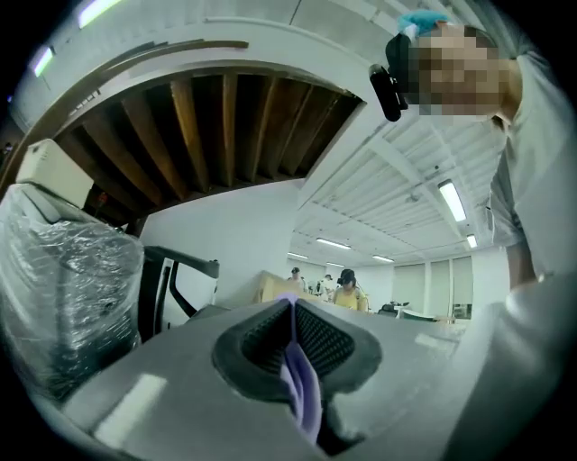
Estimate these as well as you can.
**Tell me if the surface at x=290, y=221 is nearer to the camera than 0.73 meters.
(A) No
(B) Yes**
A

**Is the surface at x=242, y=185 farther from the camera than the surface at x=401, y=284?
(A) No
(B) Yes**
A

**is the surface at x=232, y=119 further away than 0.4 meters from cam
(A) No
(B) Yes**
B

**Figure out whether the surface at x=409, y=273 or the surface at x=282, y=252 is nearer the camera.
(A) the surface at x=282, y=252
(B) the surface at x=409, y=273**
A

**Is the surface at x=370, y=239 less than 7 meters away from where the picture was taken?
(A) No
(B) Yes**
B

